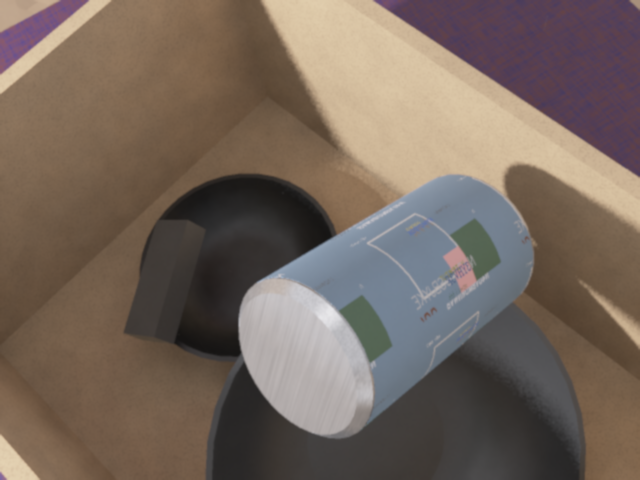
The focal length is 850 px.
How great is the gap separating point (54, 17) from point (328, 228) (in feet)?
0.96

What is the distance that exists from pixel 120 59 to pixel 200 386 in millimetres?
195

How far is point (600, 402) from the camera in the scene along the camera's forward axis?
1.579 feet

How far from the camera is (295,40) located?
19.10 inches

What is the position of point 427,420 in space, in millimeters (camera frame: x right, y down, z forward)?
(59, 99, 468)

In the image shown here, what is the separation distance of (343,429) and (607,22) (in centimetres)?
40.4

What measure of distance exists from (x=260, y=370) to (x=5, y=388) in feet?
0.58

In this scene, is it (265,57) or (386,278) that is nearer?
(386,278)

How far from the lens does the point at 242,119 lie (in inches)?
23.07

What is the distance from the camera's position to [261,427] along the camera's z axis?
44.3 centimetres

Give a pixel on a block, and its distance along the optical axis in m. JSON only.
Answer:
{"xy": [165, 281], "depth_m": 0.483}

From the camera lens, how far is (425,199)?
356 mm

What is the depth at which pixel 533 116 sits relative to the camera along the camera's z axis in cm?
37.1

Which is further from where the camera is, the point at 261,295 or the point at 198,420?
the point at 198,420

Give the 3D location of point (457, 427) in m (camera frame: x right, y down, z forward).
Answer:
(0.076, 0.103, 0.469)

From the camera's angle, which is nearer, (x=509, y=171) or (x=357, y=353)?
(x=357, y=353)

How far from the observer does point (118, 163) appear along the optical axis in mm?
511

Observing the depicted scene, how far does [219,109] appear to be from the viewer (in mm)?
557
